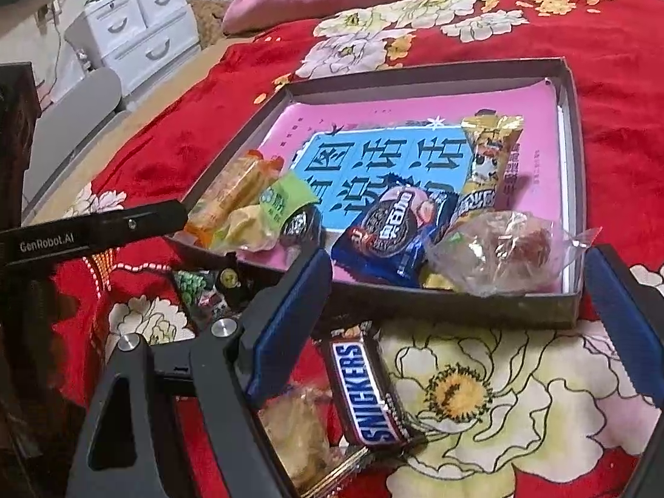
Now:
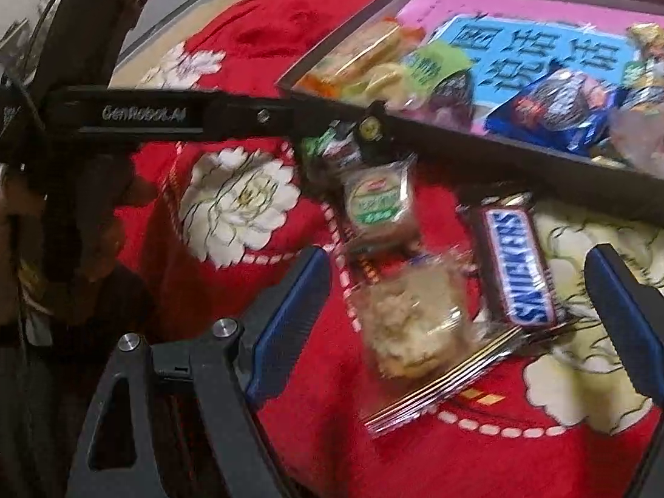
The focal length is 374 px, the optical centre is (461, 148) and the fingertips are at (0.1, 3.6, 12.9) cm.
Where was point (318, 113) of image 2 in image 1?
[192, 262]
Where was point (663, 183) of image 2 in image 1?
[486, 299]
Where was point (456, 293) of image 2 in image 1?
[311, 422]
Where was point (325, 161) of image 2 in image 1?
[202, 310]
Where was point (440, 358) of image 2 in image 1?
[301, 478]
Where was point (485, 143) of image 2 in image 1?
[324, 281]
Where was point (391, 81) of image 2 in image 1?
[247, 224]
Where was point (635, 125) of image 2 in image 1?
[445, 250]
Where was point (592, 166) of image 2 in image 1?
[416, 293]
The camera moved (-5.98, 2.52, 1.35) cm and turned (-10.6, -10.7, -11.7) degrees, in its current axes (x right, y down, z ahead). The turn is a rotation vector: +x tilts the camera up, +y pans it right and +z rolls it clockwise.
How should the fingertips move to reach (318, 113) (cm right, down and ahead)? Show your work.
In image 1: (192, 262)
Lens distortion: too large to triangulate
Estimated depth ≈ 17.1 cm
Right of the camera ≈ -6.9 cm
Down from the camera ≈ -1.7 cm
Offset = (right, down, depth) - fingertips = (-6.9, -1.7, 17.1) - (0.1, 3.6, 12.9) = (-7.0, -5.3, 4.2) cm
Between the fingers? no
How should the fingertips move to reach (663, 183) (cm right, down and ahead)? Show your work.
In image 1: (486, 299)
Lens distortion: too large to triangulate
Estimated depth ≈ 14.9 cm
Right of the camera ≈ 9.1 cm
Down from the camera ≈ 1.6 cm
Offset = (right, down, depth) - fingertips = (9.1, 1.6, 14.9) - (0.1, 3.6, 12.9) = (9.0, -2.0, 2.0) cm
Between the fingers? no
